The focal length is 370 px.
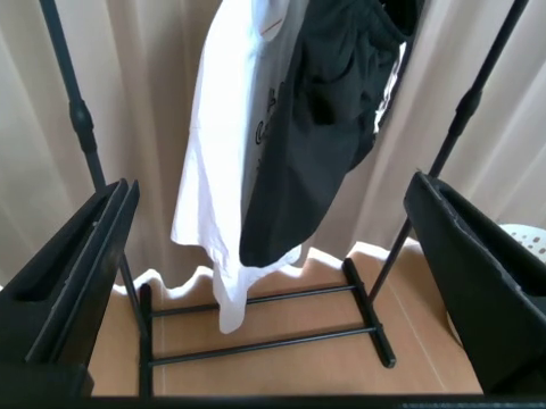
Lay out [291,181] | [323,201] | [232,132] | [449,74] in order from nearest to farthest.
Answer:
[232,132]
[291,181]
[323,201]
[449,74]

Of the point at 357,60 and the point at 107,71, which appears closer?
the point at 357,60

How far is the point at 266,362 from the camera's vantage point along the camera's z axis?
3.831ft

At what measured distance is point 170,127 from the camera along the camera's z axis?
85.2 centimetres

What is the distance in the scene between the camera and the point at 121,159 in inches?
35.26

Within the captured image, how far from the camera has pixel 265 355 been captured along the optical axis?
1.184m

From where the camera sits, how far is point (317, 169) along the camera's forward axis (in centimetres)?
60.0

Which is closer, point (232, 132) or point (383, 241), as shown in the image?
point (232, 132)

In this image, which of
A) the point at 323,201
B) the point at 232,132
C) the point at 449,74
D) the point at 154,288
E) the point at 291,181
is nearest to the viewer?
the point at 232,132

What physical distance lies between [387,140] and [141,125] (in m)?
0.646

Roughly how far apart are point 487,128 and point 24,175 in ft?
4.128

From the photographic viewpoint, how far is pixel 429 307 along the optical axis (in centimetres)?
135.6

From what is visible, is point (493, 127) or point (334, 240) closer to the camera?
point (493, 127)

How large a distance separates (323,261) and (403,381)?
18.97 inches

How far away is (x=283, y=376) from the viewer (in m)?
1.145

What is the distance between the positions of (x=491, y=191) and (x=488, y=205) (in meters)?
0.083

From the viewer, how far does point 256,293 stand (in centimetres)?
133.6

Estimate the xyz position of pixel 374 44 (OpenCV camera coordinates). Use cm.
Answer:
(14.1, -22.2, 52.4)

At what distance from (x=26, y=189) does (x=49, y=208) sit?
0.087m

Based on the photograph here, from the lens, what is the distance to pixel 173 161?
0.935 metres

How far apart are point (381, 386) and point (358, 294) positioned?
0.306 meters

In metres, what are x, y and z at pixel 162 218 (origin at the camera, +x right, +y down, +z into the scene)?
(-0.333, 0.042, 1.090)

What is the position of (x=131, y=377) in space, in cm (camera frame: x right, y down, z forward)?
(-43.2, 53.1, 109.3)
